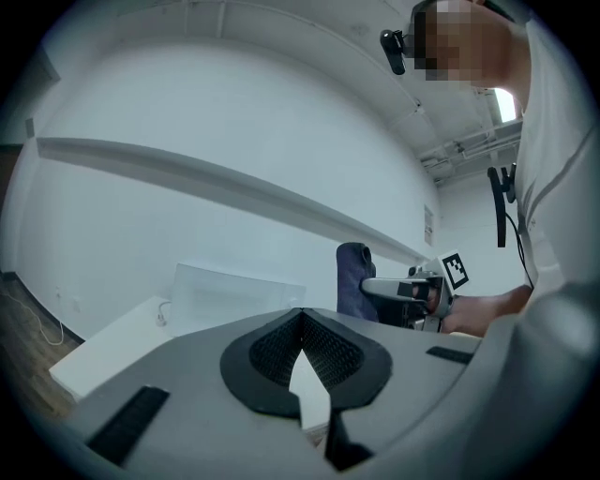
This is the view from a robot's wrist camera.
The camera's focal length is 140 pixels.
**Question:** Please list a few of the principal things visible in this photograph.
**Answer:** A person, a gripper, a white wall, a black-and-white marker

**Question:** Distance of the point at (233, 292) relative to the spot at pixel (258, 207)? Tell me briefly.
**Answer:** About 0.608m apart.

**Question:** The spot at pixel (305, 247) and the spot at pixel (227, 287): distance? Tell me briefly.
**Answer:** roughly 0.665m

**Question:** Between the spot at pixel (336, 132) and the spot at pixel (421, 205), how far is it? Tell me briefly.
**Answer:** Roughly 1.649m in a straight line.

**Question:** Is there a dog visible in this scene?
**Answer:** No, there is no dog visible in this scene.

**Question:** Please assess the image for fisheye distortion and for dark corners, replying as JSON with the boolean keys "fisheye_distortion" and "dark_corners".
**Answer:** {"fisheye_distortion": true, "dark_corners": true}

